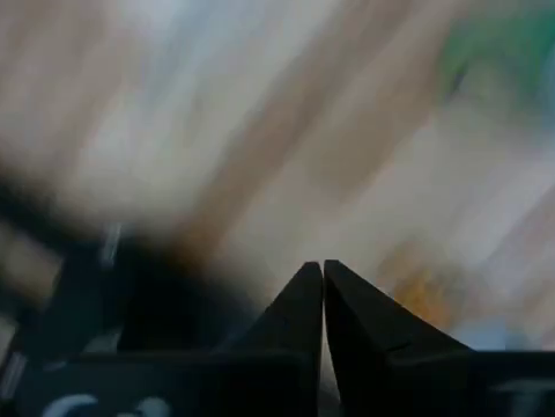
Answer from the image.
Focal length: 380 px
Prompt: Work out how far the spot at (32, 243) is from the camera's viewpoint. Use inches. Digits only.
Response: 8.4

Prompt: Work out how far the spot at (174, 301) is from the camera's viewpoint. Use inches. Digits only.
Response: 8.0

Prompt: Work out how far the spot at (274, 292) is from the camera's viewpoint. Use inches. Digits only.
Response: 9.4

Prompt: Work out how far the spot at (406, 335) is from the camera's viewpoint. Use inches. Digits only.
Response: 2.5

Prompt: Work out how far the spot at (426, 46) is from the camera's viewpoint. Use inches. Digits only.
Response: 7.5

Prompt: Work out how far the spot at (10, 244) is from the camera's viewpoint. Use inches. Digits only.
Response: 8.4

